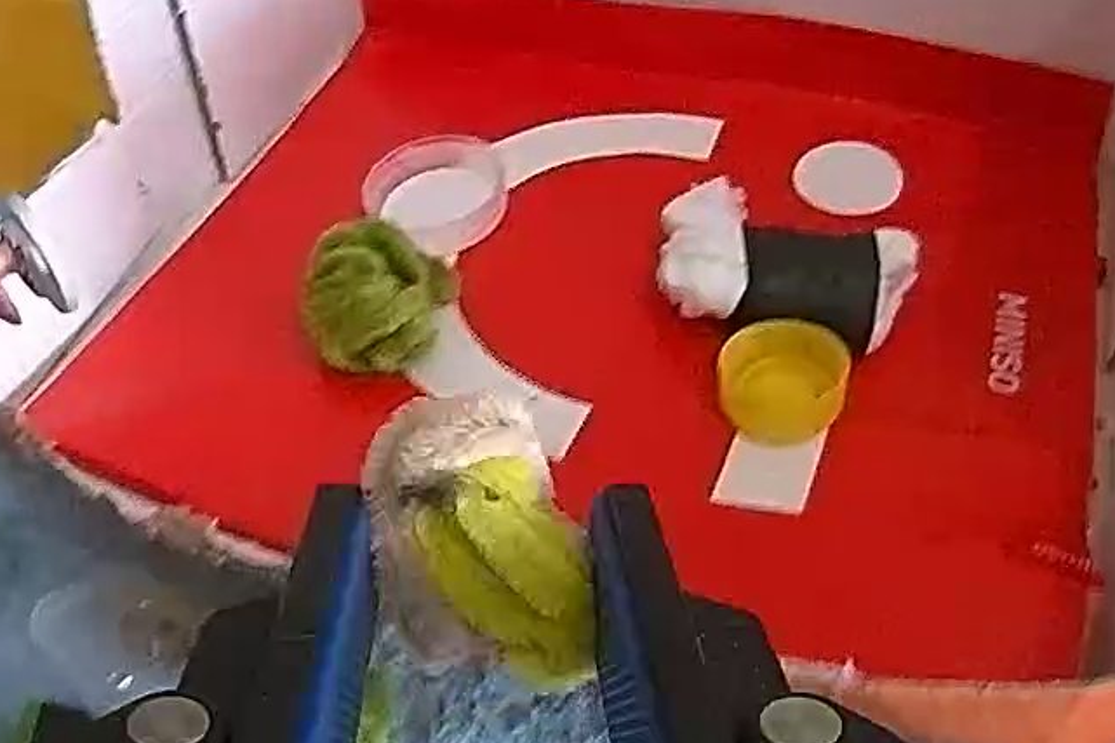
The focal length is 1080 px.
Suppose the yellow cap at [776, 369] and the yellow-green fuzzy toy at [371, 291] swapped spots. In the image, which side of the yellow-green fuzzy toy would the yellow cap at [776, 369] then be on: left or right? Left
Is it false or true that the yellow-green fuzzy toy lies on the side of the yellow cap at [776, 369] opposite the left? False
